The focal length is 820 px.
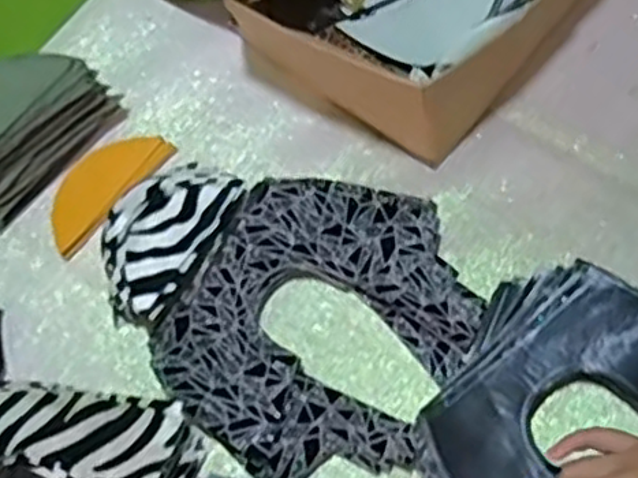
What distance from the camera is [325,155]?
2.087 ft

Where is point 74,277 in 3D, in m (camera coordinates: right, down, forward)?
(-0.171, 0.029, 0.629)

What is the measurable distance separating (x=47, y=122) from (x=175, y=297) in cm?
15.8

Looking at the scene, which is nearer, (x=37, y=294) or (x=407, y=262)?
(x=407, y=262)

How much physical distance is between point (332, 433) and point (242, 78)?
0.295m

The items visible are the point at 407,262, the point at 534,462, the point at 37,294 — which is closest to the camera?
the point at 534,462

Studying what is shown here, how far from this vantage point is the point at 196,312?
56.8 cm

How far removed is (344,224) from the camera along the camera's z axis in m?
0.577

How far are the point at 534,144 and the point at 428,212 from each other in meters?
0.109

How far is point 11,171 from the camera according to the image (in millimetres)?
625

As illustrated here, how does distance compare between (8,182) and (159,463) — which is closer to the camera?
(159,463)

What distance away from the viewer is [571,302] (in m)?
0.516

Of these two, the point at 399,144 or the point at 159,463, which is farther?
the point at 399,144

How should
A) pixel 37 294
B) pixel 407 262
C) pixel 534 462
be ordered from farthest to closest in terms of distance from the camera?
pixel 37 294 > pixel 407 262 > pixel 534 462

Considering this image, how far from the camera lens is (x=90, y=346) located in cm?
60.9

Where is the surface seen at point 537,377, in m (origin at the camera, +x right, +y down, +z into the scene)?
(0.140, 0.089, 0.513)

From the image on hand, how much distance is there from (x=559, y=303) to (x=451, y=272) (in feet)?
0.269

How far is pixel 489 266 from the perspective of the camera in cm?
57.3

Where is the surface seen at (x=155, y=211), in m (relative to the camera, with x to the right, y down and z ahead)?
(-0.109, -0.019, 0.592)

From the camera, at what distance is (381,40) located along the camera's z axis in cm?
61.3

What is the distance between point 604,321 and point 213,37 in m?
0.383

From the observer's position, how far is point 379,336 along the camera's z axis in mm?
567

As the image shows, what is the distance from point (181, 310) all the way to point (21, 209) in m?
0.162
